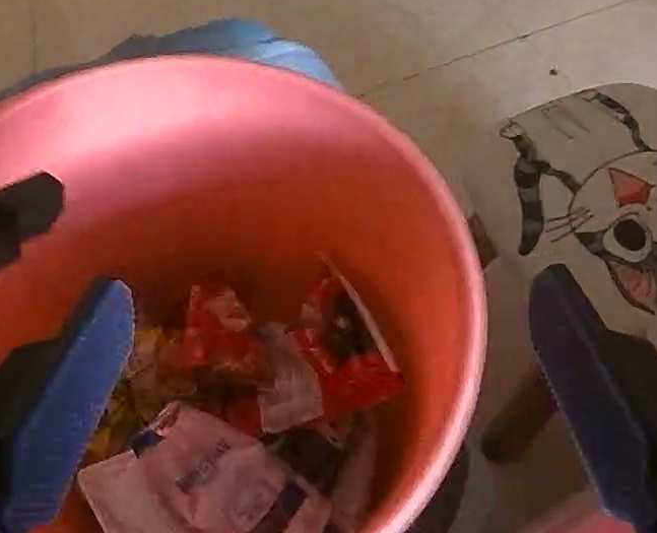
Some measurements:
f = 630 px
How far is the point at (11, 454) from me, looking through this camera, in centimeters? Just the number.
7.4
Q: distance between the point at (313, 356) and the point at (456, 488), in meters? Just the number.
0.159
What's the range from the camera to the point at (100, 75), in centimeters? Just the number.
23.1
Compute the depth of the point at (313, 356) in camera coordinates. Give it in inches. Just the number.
11.8
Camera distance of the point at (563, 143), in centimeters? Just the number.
51.2
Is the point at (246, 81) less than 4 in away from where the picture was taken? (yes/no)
no
